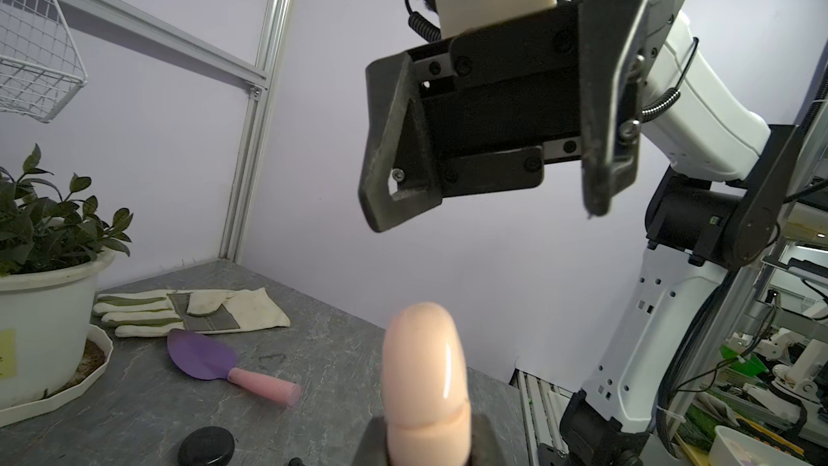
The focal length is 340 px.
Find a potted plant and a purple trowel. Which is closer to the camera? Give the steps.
Potted plant: pixel (20, 248), depth ≈ 28.5 cm
Purple trowel: pixel (206, 359), depth ≈ 46.6 cm
Compare the depths: 28.5 < 46.6
Closer: potted plant
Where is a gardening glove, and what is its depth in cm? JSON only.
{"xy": [206, 311], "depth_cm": 56.3}
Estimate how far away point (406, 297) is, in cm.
78.8
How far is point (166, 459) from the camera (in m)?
0.338
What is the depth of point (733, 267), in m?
0.344
